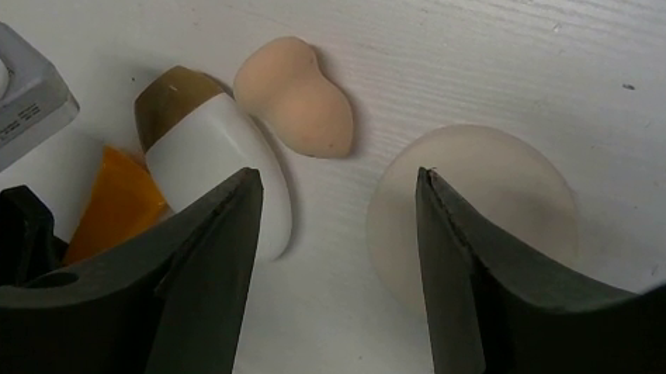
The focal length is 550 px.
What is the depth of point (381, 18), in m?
0.240
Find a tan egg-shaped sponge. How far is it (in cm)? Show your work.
Location: (281, 87)
Edges: (251, 56), (352, 141)
Span in pixels = sqrt((352 - 251)**2 + (141 - 56)**2) = 132 px
True span ~ 5.5 cm
Distance = focal length * true span / span in pixels = 550 * 5.5 / 132 = 22.9 cm
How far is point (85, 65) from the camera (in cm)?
29.6
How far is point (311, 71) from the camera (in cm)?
22.8
